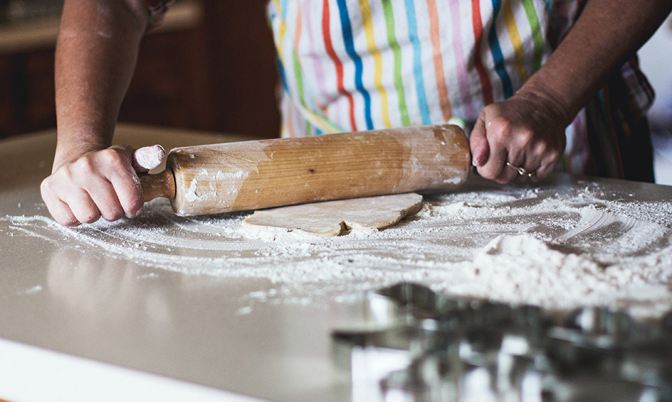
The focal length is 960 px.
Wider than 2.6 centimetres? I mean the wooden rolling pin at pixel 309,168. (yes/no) Yes
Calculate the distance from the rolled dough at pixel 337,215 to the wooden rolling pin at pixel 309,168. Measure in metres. 0.052 metres
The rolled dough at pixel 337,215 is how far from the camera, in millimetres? 804 millimetres
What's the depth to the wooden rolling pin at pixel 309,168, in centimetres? 82.7 centimetres
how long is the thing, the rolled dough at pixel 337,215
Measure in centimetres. 15.1 centimetres
